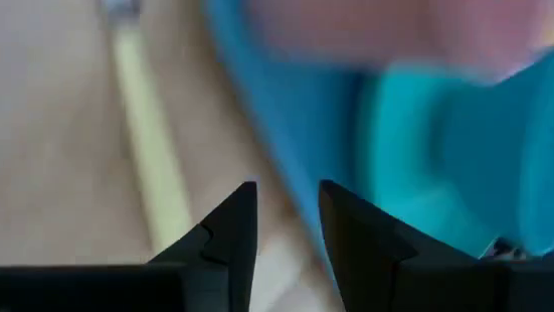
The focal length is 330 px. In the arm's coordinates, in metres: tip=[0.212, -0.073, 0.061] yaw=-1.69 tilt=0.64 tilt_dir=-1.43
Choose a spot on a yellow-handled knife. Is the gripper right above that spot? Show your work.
Yellow-handled knife: at (147, 141)
Where the gripper would land: (191, 149)
Error right in the image ≈ -0.022 m
Error up in the image ≈ 0.006 m
Image right, in the arm's axes = (cos(yaw), sin(yaw)) = (cos(-1.69), sin(-1.69)) = (-0.119, -0.993)
Image up, in the arm's axes = (-sin(yaw), cos(yaw)) = (0.993, -0.119)
Move = error right * image right + error up * image up = -0.022 * (-0.119, -0.993) + 0.006 * (0.993, -0.119) = (0.009, 0.021) m
Target = tip + move = (0.212, -0.073) + (0.009, 0.021) = (0.221, -0.052) m
Distance to move = sqrt(0.009^2 + 0.021^2) = 0.023 m
Lined up (within 0.02 m)? 0.023 >= 0.02, so no
